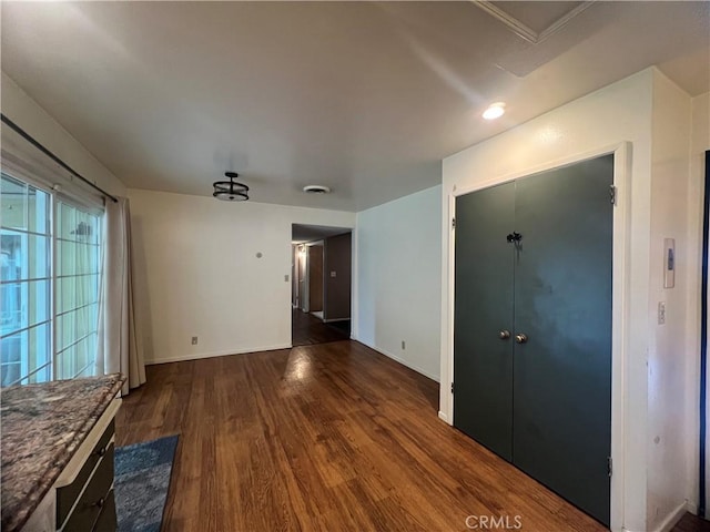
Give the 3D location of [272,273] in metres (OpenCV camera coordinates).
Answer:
(-1.39, 0.12, 4.73)

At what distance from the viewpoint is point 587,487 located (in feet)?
5.28

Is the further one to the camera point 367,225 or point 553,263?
point 367,225

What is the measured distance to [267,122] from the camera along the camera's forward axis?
2004 millimetres

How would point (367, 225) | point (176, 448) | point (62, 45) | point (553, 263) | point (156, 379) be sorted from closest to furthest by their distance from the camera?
point (62, 45)
point (553, 263)
point (176, 448)
point (156, 379)
point (367, 225)

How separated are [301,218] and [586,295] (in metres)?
4.14

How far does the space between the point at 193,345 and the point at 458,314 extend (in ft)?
12.6

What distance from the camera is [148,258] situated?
13.0ft

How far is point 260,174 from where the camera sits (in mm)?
3195

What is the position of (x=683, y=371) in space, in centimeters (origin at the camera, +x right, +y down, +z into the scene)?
(191, 61, 164)

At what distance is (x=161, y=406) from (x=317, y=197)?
3.14 meters

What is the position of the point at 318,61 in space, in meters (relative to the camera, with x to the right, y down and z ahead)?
(-0.18, -1.01, 1.39)

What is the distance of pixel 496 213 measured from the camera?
212 cm

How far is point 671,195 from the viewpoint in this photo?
1.54 m

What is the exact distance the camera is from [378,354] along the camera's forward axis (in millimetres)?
4641

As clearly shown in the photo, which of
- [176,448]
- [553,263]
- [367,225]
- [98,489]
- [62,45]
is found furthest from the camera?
[367,225]

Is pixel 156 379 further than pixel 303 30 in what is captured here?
Yes

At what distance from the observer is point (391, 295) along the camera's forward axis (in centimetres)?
450

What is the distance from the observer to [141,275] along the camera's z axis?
3924 mm

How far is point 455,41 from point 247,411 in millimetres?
3195

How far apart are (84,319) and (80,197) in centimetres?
124

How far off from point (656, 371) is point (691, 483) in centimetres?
87

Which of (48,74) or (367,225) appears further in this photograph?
(367,225)
